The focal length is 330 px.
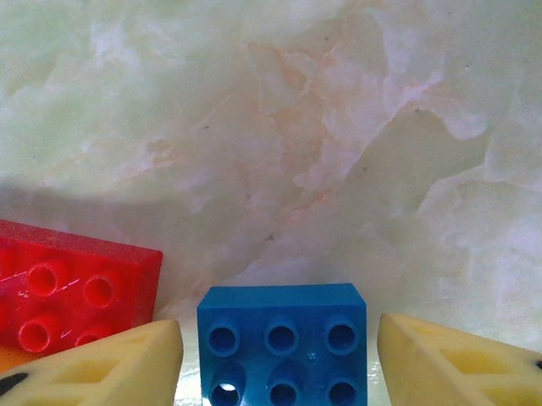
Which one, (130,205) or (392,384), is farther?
(130,205)

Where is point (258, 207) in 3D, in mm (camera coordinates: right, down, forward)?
(-5, 1, 110)

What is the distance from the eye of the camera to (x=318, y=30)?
4.16 inches

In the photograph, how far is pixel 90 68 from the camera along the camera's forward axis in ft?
0.357

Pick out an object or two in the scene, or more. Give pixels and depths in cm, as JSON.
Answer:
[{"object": "red brick", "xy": [59, 296], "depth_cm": 9.2}, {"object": "blue brick", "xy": [281, 342], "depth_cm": 9.1}]

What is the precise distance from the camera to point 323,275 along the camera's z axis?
11.0cm

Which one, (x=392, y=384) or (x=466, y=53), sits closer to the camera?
(x=392, y=384)

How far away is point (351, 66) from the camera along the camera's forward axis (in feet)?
0.348

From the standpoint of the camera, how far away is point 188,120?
10.9 centimetres

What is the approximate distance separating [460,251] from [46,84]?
0.149 meters

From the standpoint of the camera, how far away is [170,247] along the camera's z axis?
0.366ft

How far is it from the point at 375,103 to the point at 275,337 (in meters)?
0.079

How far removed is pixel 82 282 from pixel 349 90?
0.325ft

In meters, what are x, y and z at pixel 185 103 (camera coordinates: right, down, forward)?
(-0.029, -0.033, 0.108)

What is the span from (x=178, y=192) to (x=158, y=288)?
0.034 meters

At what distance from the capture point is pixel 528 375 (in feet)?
0.192

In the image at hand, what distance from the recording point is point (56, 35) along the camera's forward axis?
4.27 inches
